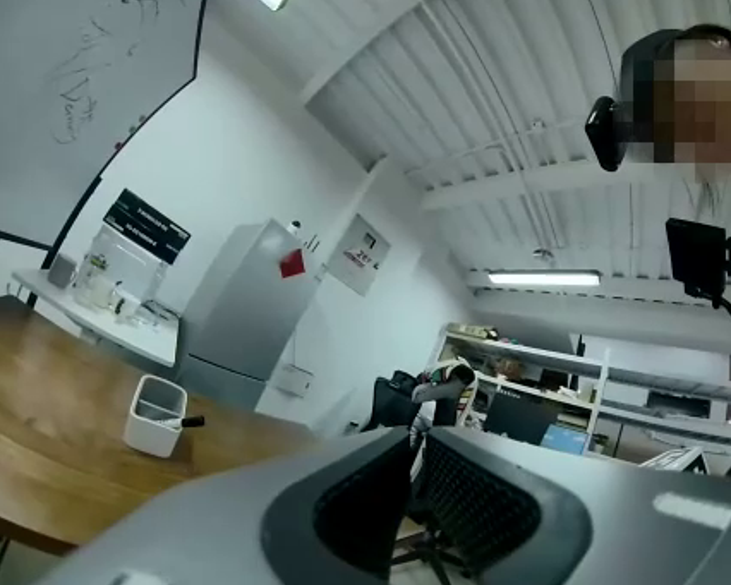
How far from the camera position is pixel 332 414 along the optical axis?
7.389 ft

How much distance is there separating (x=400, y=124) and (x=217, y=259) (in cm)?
186.8

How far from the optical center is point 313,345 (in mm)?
2111

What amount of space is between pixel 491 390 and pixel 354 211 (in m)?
2.671

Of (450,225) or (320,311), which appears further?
(450,225)

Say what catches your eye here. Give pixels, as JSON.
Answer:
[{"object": "pen holder", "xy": [158, 417]}]

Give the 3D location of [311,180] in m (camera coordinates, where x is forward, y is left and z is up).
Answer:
(2.221, 0.493, 0.983)

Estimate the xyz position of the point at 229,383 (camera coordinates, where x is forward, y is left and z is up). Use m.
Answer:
(1.377, 0.787, -0.504)

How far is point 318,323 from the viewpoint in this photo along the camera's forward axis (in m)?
2.125

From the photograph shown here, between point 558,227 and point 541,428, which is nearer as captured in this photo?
point 541,428

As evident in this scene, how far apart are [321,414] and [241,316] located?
4.174 ft

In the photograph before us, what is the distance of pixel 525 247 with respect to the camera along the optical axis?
2.678 m

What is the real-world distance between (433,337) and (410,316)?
1.885 ft

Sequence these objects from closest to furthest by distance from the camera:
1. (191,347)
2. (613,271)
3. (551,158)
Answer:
(191,347) → (551,158) → (613,271)

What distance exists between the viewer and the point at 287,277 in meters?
1.564

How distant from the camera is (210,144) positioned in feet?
5.617

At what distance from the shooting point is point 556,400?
2002 mm

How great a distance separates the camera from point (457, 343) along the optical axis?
335.2 cm
